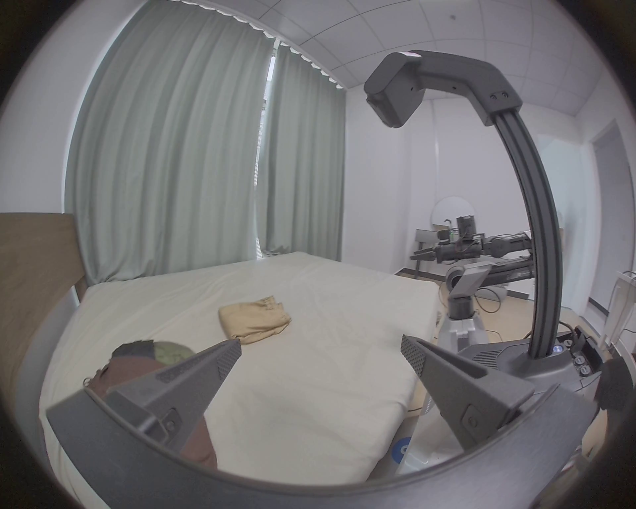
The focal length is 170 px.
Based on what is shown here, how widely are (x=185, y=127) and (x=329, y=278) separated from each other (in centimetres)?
154.5

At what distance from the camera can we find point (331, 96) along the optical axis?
1.887 metres

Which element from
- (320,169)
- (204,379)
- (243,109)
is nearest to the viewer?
(204,379)

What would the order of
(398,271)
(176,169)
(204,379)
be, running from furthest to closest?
1. (398,271)
2. (176,169)
3. (204,379)

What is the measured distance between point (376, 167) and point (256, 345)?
2395 millimetres

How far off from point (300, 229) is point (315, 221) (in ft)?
0.790

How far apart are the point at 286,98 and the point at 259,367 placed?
7.250ft

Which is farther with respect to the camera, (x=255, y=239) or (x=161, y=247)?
(x=255, y=239)

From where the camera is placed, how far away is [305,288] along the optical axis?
0.975 m

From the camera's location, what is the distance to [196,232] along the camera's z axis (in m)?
1.165

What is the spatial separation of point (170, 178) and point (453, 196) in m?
3.291

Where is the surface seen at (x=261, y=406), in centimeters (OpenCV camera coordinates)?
(-12.5, 33.9, 29.5)

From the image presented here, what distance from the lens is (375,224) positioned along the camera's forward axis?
225.3 centimetres

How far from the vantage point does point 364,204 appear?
90.04 inches

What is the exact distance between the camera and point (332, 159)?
7.003 ft

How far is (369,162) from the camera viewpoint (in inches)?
84.46

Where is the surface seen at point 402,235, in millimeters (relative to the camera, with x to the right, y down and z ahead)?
(1249, -289, 2360)

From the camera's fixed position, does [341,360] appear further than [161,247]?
No

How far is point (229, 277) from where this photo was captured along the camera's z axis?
1069 millimetres

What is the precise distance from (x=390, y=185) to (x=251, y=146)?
5.619 feet

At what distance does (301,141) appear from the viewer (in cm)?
170.5

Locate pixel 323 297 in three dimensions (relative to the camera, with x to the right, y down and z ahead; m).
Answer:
(0.027, 0.218, 0.868)

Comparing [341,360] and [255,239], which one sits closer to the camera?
[341,360]
